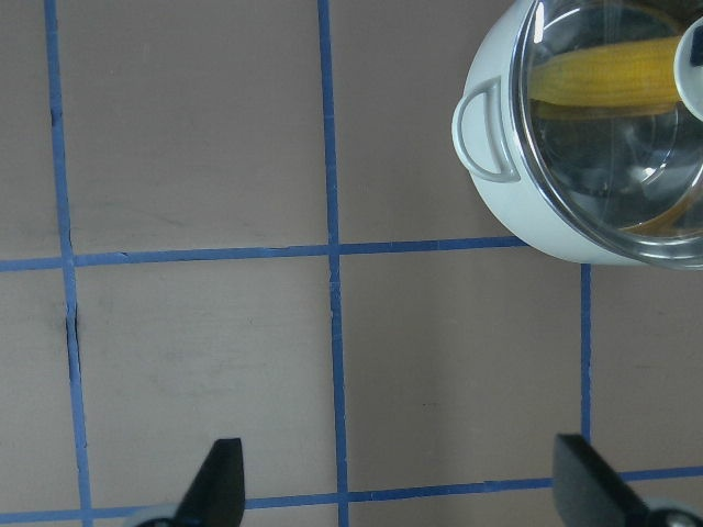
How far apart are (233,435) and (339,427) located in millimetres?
100

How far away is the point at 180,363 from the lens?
0.469 m

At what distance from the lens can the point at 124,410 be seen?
1.539ft

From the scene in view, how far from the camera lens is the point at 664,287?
0.491 meters

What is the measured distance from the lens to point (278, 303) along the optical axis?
1.543 feet

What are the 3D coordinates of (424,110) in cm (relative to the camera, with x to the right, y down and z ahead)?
(6.3, -14.0, 46.6)

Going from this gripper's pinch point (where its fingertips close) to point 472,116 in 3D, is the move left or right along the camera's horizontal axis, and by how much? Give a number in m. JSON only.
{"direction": "right", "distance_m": 0.072}

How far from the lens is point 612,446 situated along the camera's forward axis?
499 mm

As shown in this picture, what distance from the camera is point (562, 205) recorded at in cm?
34.4

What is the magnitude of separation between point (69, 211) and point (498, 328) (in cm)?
40.8

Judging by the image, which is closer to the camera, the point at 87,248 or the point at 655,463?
the point at 87,248

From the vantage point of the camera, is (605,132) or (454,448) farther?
(454,448)

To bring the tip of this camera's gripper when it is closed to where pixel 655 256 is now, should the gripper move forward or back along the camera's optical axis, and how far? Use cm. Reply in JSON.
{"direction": "forward", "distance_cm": 19.3}

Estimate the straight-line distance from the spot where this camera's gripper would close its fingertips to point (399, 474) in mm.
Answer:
360

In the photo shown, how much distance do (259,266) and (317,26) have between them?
22.2 cm

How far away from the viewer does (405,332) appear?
0.479 meters

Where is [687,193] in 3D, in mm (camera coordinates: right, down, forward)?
(273, -57, 418)

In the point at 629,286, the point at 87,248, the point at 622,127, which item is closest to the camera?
the point at 622,127

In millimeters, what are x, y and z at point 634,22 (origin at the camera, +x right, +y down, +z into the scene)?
(230, -199, 418)

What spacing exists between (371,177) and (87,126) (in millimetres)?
257

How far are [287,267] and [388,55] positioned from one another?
0.214 m

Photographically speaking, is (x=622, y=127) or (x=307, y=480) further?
(x=307, y=480)

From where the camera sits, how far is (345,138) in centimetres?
46.4

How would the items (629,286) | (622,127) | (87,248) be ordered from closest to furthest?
(622,127)
(87,248)
(629,286)

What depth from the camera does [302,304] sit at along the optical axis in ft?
1.548

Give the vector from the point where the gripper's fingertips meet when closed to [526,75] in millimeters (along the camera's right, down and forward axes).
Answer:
(100, -182, 173)

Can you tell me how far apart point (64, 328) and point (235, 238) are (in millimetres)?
176
